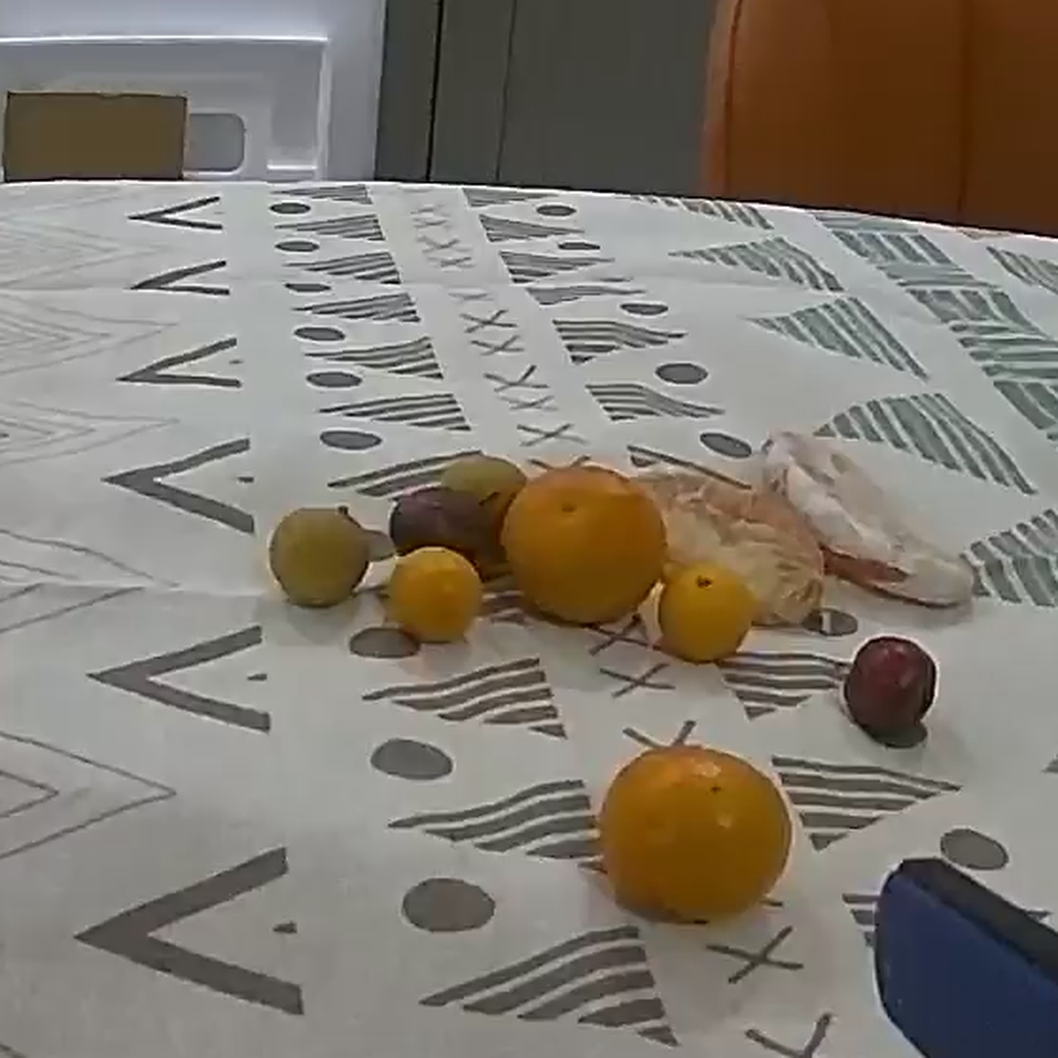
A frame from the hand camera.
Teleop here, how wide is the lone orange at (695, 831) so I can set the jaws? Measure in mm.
41 mm

